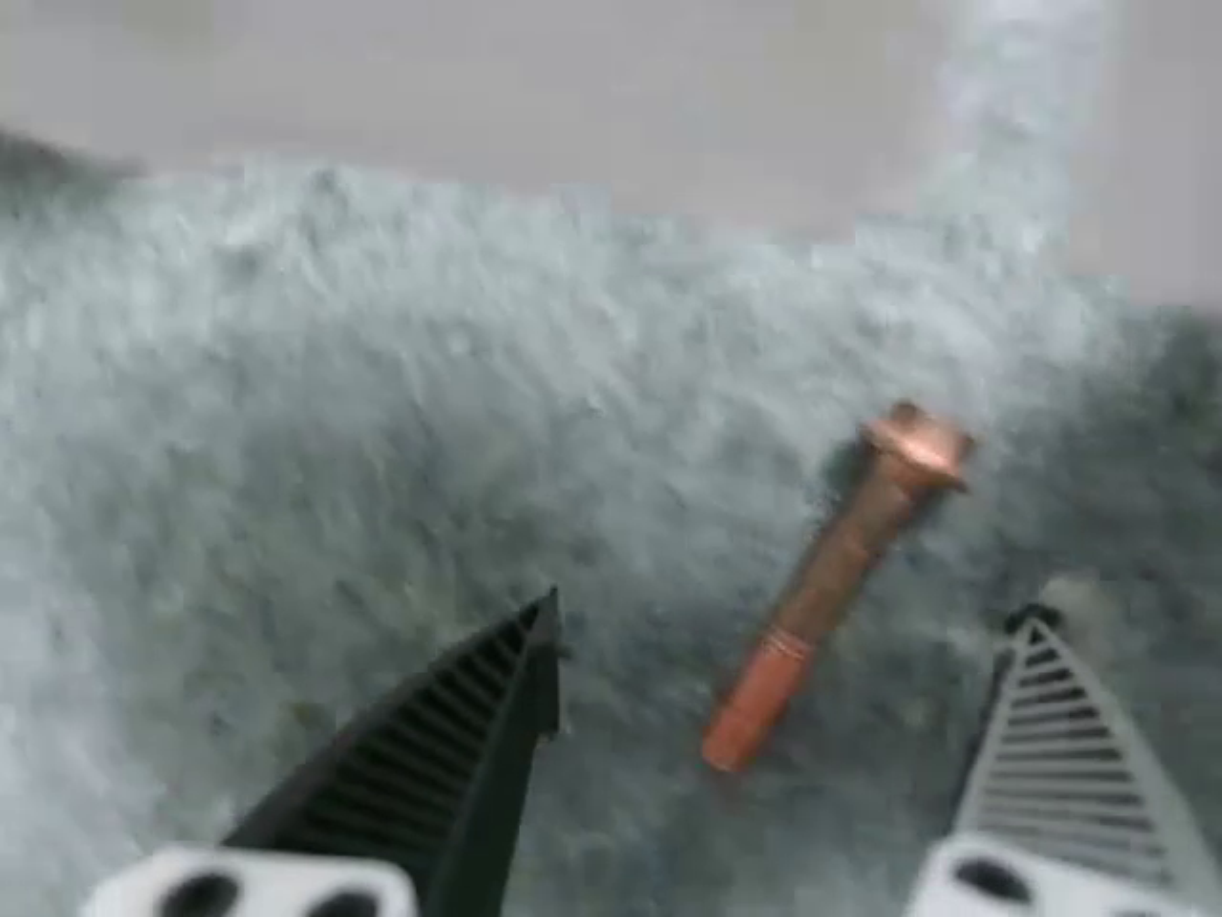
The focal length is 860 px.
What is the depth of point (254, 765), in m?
0.182
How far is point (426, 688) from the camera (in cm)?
10.4
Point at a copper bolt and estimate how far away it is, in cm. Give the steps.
Pixel: (835, 574)
Edges: (711, 717), (944, 419)
Size in the image = sqrt((944 - 711)^2 + (717 - 419)^2) = 378 px
Real size: about 6.7 cm
Distance = focal length * real size / size in the image = 860 * 6.7 / 378 = 15.2 cm
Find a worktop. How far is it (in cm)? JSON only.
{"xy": [382, 421], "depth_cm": 16.8}
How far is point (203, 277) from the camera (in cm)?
17.6
